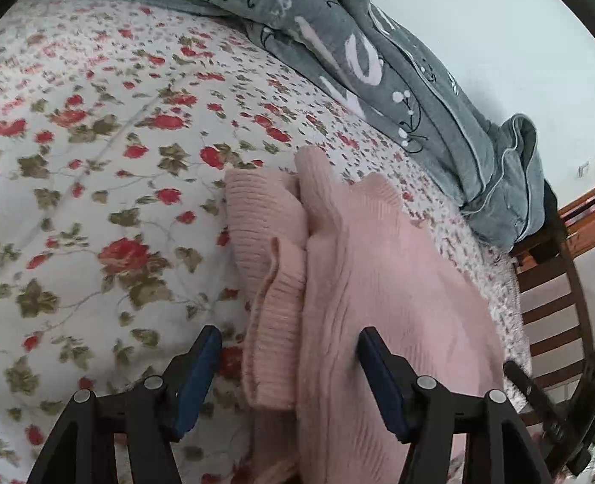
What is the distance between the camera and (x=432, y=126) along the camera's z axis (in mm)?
432

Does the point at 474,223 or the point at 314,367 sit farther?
the point at 474,223

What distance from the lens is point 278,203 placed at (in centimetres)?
13.7

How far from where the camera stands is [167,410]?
57 millimetres

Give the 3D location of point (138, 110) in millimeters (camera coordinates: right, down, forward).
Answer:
(-110, -95, 142)

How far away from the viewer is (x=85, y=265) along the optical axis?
0.086m

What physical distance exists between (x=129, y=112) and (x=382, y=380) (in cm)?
20.9

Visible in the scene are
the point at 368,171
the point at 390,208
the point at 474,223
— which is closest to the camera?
the point at 390,208

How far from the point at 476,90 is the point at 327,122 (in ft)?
2.391

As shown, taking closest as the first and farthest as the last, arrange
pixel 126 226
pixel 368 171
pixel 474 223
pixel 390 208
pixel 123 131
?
1. pixel 126 226
2. pixel 123 131
3. pixel 390 208
4. pixel 368 171
5. pixel 474 223

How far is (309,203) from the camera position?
149 millimetres

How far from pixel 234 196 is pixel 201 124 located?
8.4 centimetres

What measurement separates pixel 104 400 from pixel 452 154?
0.622 m

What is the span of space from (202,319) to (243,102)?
0.671ft

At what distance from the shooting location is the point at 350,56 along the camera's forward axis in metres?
0.330

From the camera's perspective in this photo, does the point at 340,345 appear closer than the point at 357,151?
Yes

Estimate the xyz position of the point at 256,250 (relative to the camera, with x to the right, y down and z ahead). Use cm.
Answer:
(-1.9, 0.4, 12.2)

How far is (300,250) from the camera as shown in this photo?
4.87 inches

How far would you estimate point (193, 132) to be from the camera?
165 millimetres

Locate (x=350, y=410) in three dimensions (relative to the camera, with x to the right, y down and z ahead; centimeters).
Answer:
(2.2, 6.5, 8.6)

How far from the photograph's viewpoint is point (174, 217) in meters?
0.127

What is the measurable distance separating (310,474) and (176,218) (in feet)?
0.446

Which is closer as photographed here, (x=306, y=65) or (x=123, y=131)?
(x=123, y=131)
